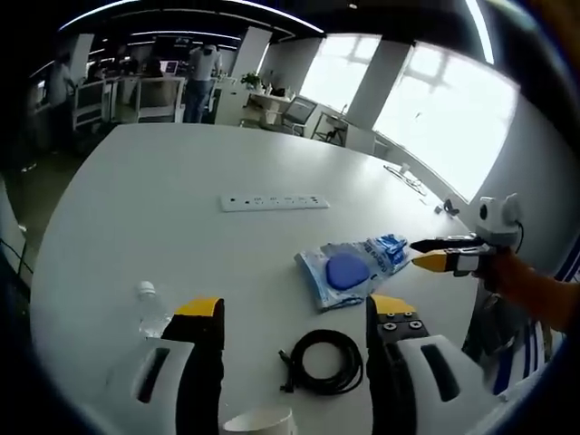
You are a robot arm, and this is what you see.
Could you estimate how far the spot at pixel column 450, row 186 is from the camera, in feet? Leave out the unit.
5.5
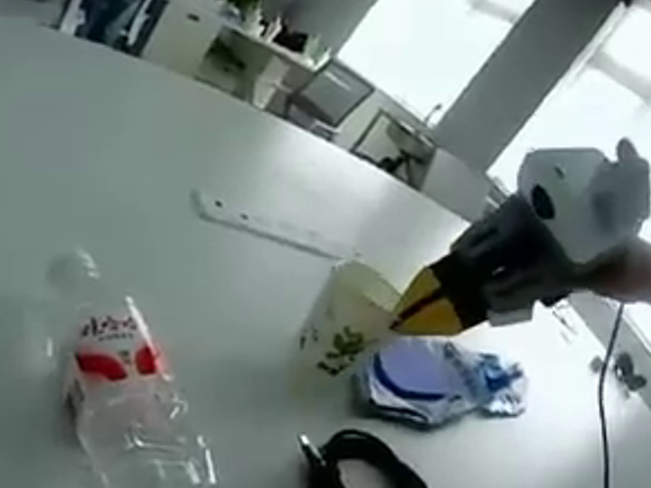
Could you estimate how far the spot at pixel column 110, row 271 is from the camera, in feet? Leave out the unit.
1.1
